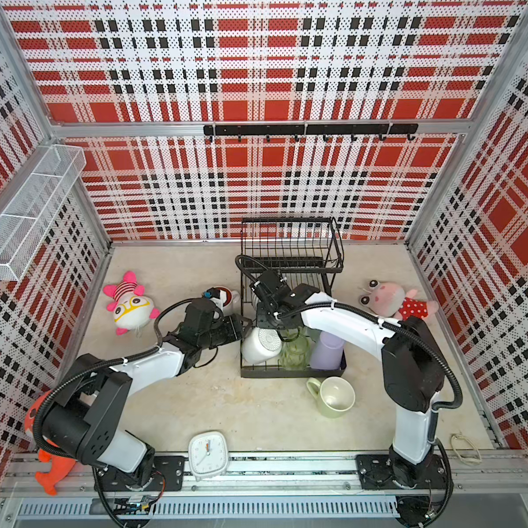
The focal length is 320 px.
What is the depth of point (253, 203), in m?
1.164
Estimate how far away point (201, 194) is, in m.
1.131
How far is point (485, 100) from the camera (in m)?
0.848
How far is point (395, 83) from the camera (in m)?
0.840
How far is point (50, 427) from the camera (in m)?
0.448
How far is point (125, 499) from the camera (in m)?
0.717
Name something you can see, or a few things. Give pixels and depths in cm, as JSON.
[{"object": "white square alarm clock", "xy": [209, 455], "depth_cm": 75.3}, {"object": "red monster plush", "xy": [60, 467], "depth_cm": 74.0}, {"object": "pink white owl plush", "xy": [133, 310], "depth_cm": 95.5}, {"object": "beige rubber band loop", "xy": [476, 461], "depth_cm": 73.9}]
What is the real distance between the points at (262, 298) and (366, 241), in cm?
72.3
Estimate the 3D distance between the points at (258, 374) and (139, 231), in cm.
72.6
